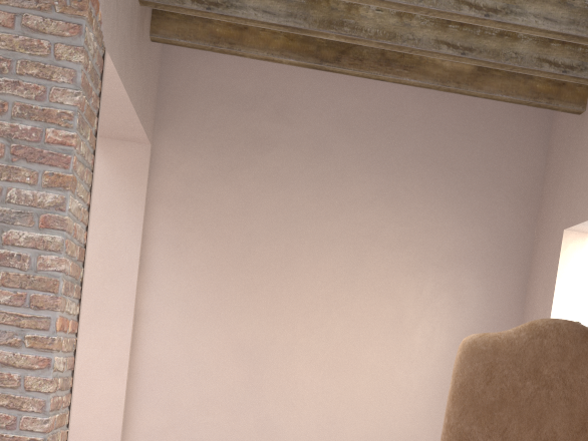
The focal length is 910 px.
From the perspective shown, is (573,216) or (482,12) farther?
(573,216)

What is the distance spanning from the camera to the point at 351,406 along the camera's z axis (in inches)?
233

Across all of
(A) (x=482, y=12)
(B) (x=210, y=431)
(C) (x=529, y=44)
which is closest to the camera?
(A) (x=482, y=12)

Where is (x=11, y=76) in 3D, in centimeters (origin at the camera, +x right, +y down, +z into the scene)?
(-105, -51, 372)

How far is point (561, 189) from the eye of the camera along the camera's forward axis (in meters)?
5.75

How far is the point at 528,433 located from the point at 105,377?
417 cm

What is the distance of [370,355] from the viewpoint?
5.96 m

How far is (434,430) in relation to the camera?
5.91m

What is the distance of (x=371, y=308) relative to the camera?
6004mm

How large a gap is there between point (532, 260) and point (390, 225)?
970 mm

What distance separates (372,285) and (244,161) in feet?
3.68

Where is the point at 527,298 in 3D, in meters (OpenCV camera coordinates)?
(1.54, 0.49, 6.03)

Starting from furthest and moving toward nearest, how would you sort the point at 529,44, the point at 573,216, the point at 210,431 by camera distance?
the point at 210,431
the point at 573,216
the point at 529,44

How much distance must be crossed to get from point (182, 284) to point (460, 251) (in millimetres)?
1822

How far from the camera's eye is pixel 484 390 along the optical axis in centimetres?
211

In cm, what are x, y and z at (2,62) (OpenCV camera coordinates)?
(-108, -55, 372)

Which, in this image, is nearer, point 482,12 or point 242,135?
point 482,12

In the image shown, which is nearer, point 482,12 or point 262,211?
point 482,12

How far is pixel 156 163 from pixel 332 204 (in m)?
1.14

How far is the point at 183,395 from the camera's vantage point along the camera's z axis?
586cm

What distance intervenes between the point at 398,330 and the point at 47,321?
2922mm

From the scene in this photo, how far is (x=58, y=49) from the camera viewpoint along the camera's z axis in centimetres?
374

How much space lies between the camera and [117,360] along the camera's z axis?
5795mm
